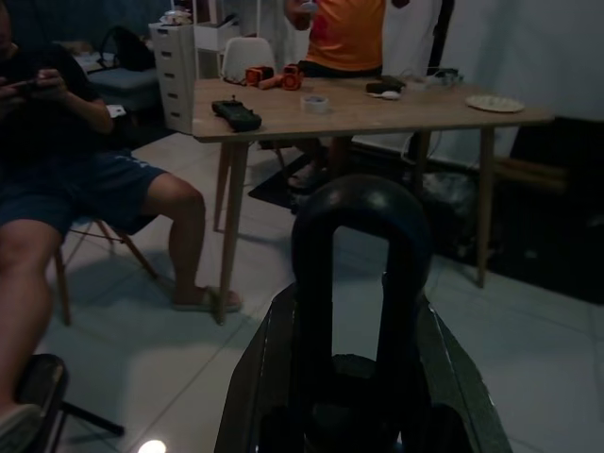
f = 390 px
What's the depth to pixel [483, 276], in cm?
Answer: I'd say 144.3 centimetres.
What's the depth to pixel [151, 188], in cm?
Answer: I'd say 112.4 centimetres.
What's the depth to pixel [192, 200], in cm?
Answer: I'd say 113.0 centimetres.
